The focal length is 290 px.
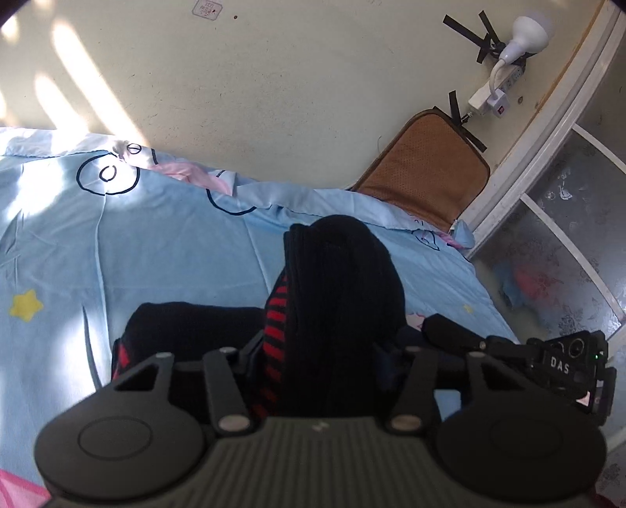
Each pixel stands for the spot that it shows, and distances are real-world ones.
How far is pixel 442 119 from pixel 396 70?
142mm

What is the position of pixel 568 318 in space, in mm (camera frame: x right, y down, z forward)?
(623, 126, 523)

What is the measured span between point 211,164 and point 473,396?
0.44 meters

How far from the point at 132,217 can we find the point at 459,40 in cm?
56.8

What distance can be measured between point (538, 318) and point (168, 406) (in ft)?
2.67

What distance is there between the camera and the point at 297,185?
45.5 cm

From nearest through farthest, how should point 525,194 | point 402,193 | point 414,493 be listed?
point 414,493
point 402,193
point 525,194

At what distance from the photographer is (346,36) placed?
315 millimetres

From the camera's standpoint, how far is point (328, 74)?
357 millimetres

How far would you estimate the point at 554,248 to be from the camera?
0.57 metres

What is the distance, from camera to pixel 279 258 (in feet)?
1.02

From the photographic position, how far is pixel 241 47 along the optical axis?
0.937 feet

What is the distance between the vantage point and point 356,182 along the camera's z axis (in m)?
0.53

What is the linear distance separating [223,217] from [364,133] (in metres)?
0.29

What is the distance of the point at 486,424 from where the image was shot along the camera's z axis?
0.171 ft

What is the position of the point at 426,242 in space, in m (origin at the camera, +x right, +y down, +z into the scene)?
(0.229, -0.057, 0.596)

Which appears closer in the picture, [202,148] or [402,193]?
[202,148]

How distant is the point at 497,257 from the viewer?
707 mm

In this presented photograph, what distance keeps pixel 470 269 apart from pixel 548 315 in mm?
266

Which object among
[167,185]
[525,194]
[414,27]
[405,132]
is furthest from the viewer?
[525,194]

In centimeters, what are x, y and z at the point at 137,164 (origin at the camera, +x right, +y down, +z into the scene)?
(-23.1, -13.1, 29.9)

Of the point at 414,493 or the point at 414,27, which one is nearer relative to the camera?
the point at 414,493

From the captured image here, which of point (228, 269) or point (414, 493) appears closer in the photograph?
point (414, 493)
